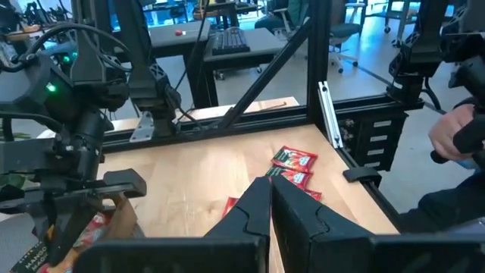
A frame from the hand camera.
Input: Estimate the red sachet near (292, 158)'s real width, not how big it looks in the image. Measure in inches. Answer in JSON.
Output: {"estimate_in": 2.8}
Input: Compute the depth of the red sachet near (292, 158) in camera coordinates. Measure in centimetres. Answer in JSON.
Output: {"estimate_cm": 47.8}
